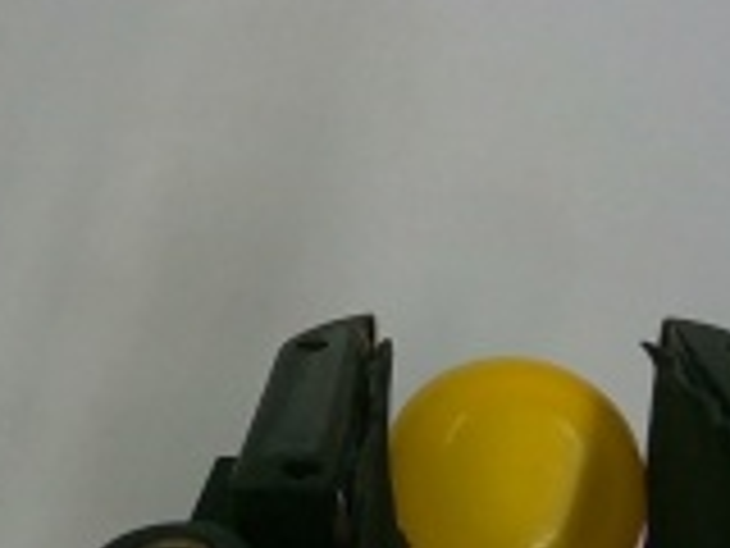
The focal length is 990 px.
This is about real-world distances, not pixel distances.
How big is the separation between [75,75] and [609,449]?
7.61 inches

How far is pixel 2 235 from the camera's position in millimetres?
232

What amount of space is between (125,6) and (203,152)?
0.047 m

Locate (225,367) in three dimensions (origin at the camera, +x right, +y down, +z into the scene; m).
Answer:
(-0.030, 0.021, 0.216)

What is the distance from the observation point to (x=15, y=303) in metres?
0.225

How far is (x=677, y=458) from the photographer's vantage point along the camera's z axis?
87 mm

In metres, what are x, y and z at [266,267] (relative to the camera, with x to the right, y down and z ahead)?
(-0.022, -0.001, 0.224)

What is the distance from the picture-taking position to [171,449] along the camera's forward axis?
0.209 m

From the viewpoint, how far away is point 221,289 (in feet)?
0.731

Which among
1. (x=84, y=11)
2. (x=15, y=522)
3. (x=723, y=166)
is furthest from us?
(x=84, y=11)

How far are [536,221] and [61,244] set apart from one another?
107 millimetres

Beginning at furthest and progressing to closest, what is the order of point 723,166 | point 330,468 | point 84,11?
point 84,11
point 723,166
point 330,468

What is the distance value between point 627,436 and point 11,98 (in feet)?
0.646

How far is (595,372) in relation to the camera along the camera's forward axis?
0.685 feet

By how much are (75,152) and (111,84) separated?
2.0 cm

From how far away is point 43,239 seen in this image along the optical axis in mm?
231

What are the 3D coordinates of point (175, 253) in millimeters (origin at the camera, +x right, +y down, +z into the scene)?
(-42, -4, 227)

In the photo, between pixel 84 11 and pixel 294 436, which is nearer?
pixel 294 436

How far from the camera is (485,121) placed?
0.235 meters

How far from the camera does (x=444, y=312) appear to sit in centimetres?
21.7

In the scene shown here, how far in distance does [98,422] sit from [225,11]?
106 millimetres

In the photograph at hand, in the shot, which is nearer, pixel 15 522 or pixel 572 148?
pixel 15 522
